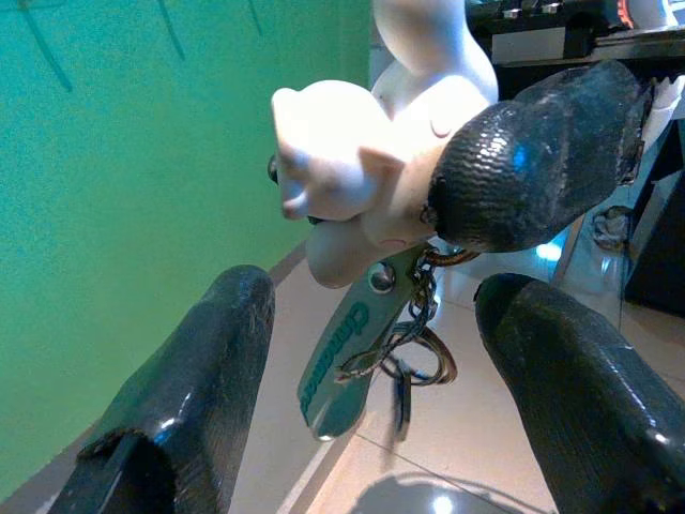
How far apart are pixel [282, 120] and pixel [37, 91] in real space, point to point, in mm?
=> 245 mm
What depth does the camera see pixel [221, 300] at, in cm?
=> 8.1 cm
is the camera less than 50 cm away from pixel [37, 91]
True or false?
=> True
